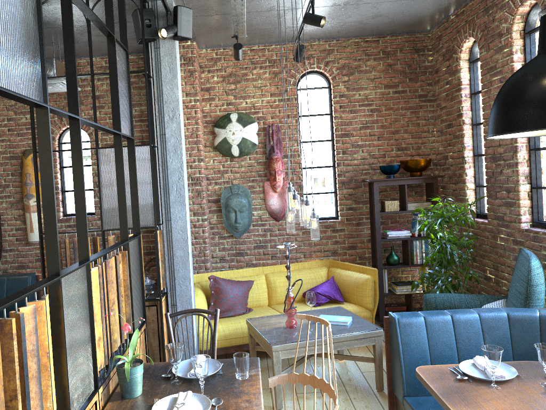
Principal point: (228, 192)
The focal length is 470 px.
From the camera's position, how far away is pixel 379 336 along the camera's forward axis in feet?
12.2

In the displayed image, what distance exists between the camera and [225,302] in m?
4.71

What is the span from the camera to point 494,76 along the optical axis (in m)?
4.09

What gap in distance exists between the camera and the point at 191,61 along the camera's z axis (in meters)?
5.16

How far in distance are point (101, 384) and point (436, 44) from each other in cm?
490

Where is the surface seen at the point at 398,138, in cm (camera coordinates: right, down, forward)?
(197, -64, 545)

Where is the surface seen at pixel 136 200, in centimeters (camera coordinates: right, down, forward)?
(-63, 5, 322)

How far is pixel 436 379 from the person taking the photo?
2.43 metres

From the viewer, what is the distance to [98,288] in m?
2.32

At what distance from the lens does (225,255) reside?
556 cm

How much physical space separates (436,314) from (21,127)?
4.87 m

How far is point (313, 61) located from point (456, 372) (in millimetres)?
3865

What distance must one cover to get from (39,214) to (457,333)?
3180mm

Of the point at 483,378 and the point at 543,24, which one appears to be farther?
the point at 483,378

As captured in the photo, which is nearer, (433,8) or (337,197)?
(433,8)

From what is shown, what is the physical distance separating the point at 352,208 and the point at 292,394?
241 centimetres

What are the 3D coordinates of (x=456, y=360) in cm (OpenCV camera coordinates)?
(141, 103, 290)

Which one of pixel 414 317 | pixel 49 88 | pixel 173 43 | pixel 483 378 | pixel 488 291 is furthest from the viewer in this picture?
pixel 49 88

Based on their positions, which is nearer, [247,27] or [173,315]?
[173,315]

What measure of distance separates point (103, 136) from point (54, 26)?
1451mm

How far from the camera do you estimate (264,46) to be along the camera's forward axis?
5475mm

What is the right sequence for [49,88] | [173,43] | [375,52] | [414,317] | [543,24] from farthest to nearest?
[375,52] → [49,88] → [173,43] → [414,317] → [543,24]

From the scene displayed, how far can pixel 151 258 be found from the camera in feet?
18.4
